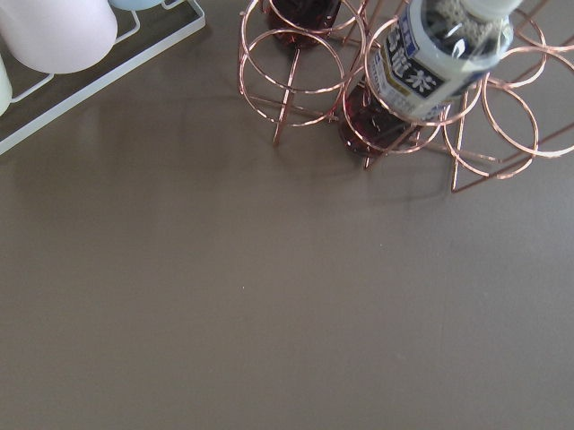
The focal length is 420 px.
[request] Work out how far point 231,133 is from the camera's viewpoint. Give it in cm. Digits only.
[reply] 38.8
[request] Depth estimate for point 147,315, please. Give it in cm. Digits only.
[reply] 35.0
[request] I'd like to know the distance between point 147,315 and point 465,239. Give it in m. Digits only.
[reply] 0.299
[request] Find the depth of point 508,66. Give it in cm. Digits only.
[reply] 44.1
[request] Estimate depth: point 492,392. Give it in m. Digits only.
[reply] 0.376
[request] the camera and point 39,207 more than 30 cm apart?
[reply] yes
